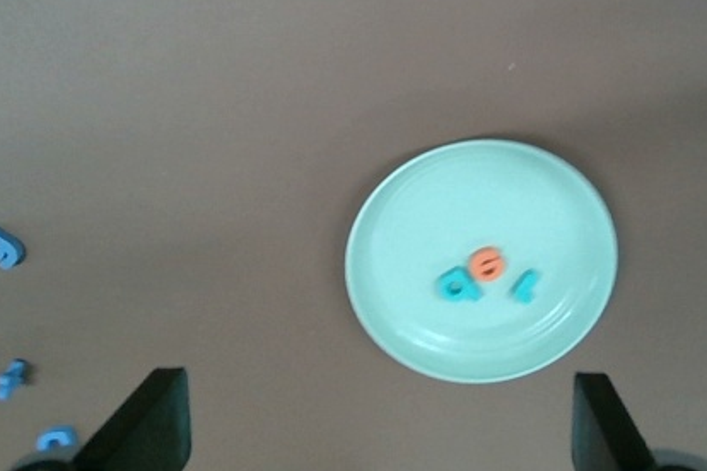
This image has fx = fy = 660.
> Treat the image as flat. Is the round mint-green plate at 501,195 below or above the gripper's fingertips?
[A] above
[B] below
[A]
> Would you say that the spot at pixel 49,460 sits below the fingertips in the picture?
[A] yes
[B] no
[A]
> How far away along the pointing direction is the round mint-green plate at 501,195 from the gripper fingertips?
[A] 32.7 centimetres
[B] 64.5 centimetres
[A]
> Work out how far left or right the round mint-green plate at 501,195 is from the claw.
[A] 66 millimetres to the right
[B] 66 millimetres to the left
[A]
